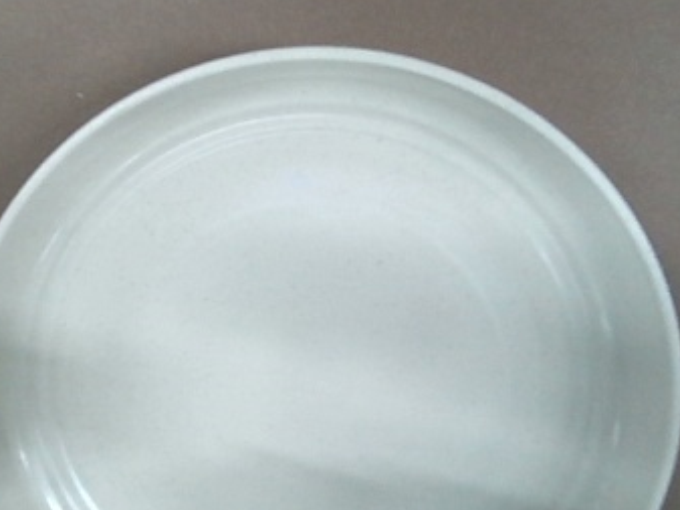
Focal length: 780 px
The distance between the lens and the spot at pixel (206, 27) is 8 inches.
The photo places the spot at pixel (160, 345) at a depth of 9 inches.
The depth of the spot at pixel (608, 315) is 9 inches.
